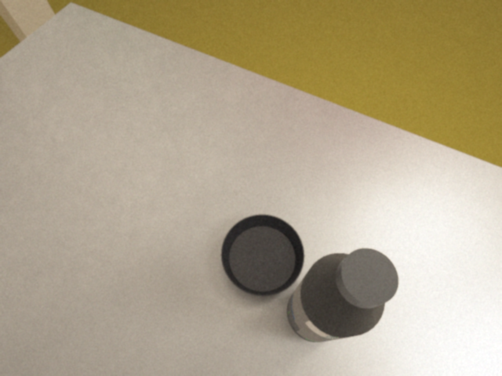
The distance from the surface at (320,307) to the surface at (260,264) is 5.8 inches.
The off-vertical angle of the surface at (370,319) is 22°.
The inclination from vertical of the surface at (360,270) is 90°.
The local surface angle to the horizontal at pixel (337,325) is 68°.
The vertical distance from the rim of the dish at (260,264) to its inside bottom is 0.7 inches.
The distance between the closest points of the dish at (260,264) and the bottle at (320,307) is 0.2 inches.
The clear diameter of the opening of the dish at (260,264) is 3.3 inches.
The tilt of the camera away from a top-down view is 27°.
